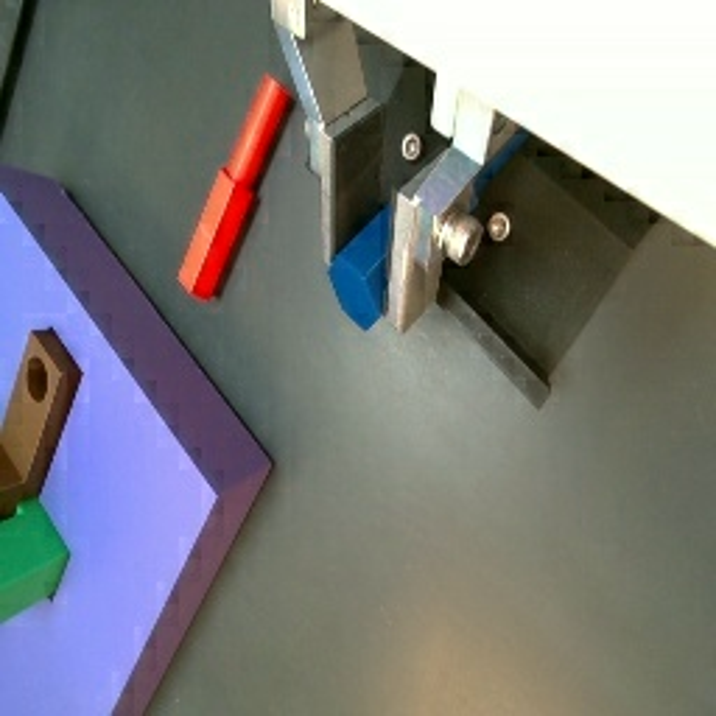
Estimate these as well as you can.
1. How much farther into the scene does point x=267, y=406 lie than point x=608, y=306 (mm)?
71 mm.
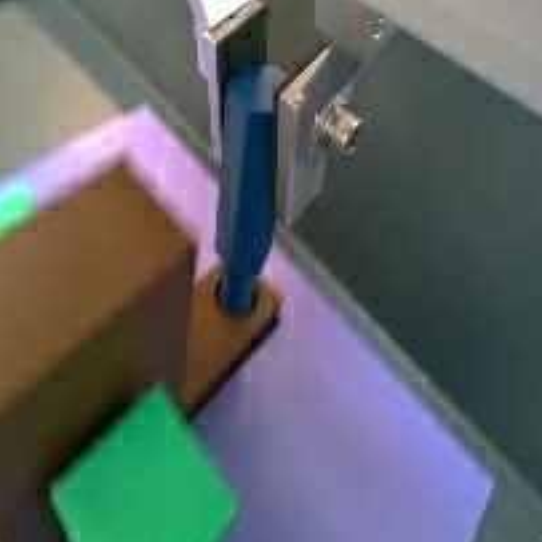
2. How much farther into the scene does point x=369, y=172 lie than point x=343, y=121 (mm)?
138 mm.
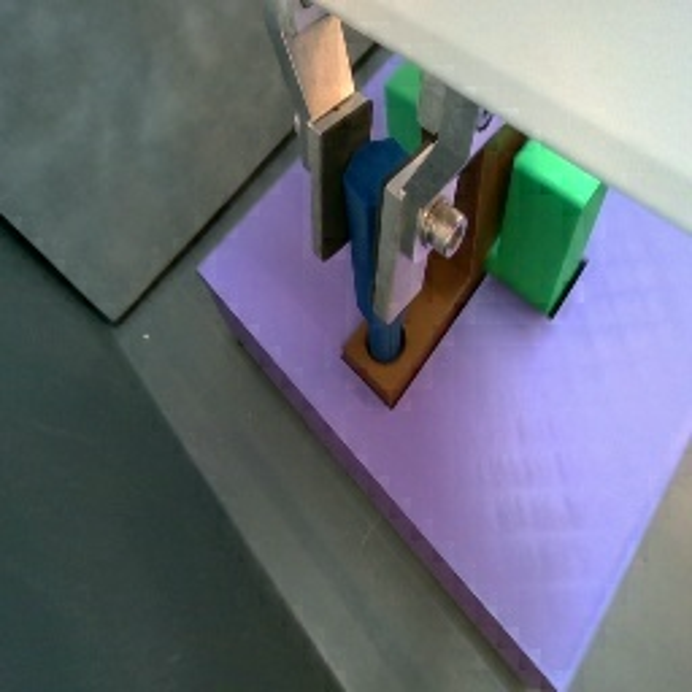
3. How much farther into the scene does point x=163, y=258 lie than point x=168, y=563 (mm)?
141 mm.
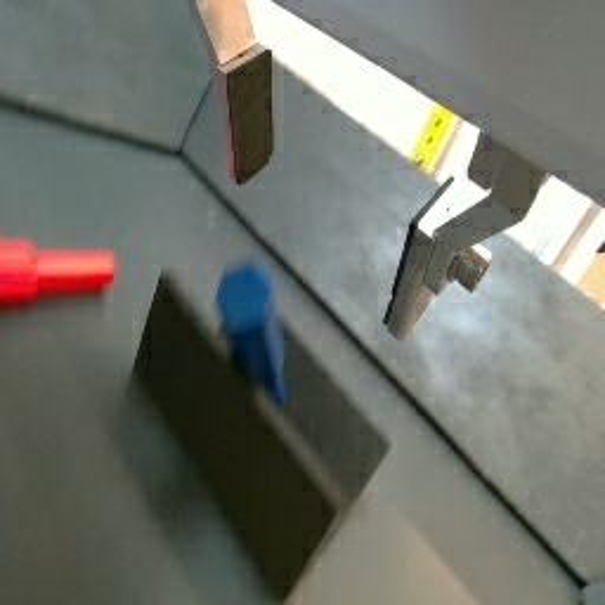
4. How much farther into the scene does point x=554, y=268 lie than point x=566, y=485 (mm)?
120 mm.
